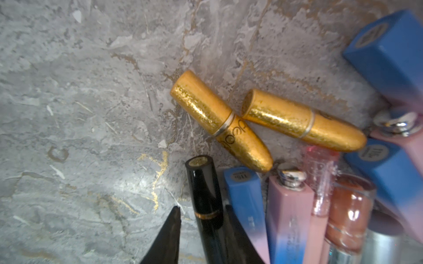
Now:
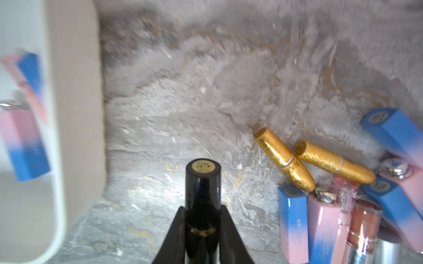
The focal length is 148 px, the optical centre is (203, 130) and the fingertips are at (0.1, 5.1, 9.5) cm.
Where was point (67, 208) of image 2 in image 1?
out of view
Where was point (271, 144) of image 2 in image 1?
[191, 95]
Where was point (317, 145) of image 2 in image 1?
[273, 95]
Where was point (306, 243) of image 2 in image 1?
[265, 247]
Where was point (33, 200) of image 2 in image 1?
out of view
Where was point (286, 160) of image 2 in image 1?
[219, 123]
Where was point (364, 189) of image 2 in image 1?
[348, 161]
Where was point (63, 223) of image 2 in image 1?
out of view
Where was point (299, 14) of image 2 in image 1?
out of view
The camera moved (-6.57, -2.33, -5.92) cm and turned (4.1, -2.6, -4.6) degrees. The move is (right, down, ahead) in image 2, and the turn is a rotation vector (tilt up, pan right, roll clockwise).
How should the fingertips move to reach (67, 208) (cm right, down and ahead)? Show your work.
Match in image 1: out of view, so can't triangulate
Depth by eye ≈ 10.8 cm
Right of the camera ≈ -9.9 cm
Down from the camera ≈ 5.4 cm
From the fingertips = (right, down, depth) - fingertips = (-9.9, 5.4, 10.8) - (0.1, 5.1, 9.5) = (-10.0, 0.3, 1.3) cm
Between the fingers? no
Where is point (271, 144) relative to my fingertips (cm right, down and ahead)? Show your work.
Match in image 1: (191, 95)
Lens distortion: small
Corrected for the turn = (191, 95) rotated by (-4.1, 2.6, 4.6) degrees = (200, 106)
Disparity in x = 200 - 271 = -71 px
Pixels from centre = 200 - 203 = -3 px
Depth = (focal length * move right - pixels from centre * move ahead) / disparity = (148 * (-6.57) - (-3) * (-5.92)) / (-71) = (-972.36 - 17.76) / (-71) = -990.12 / (-71) = 13.9 cm
Right of the camera = (x - centre x) * depth / focal length = (271 - 203) * 13.9 / 148 = 6.4 cm
Down from the camera = (y - centre y) * depth / focal length = (144 - 130) * 13.9 / 148 = 1.3 cm
From the fingertips = (right, down, depth) - fingertips = (6.4, 1.3, 13.9) - (0.1, 5.1, 9.5) = (6.3, -3.8, 4.4) cm
Between the fingers? no
